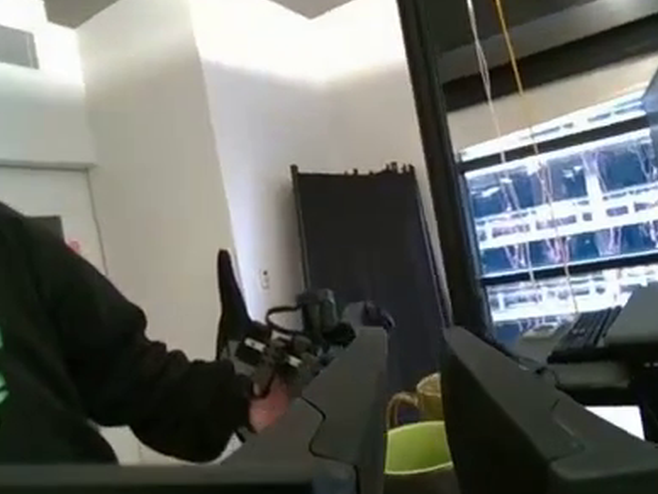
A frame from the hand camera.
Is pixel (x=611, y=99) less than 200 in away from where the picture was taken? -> Yes.
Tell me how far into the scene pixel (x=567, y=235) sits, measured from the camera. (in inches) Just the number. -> 147.5
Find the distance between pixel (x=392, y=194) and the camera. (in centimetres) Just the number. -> 387.9
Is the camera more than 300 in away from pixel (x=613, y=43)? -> No.
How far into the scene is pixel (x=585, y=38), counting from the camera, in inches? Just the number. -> 142.6
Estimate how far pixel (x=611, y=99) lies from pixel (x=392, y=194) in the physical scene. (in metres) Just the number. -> 1.598
